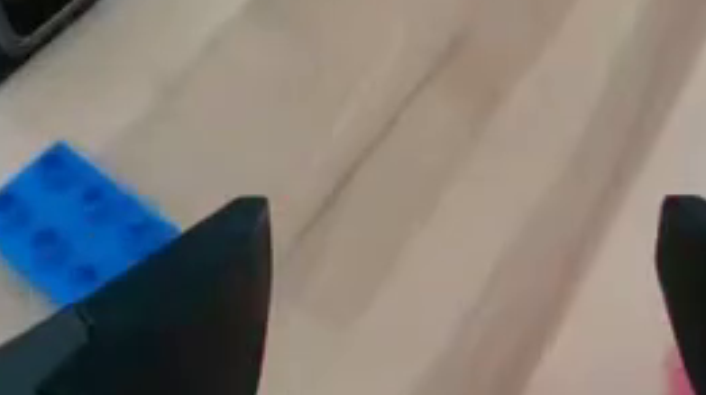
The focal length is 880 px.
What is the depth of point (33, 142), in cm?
27.3
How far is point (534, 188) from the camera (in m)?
0.26
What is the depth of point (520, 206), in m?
0.26
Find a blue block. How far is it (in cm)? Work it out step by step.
Position in the image: (71, 228)
Endpoints: (24, 274), (116, 182)
Span in the image = sqrt((116 - 24)^2 + (274 - 182)^2) = 130 px
Real span ≈ 3.3 cm
Depth = focal length * real span / span in the image = 880 * 3.3 / 130 = 22.3 cm
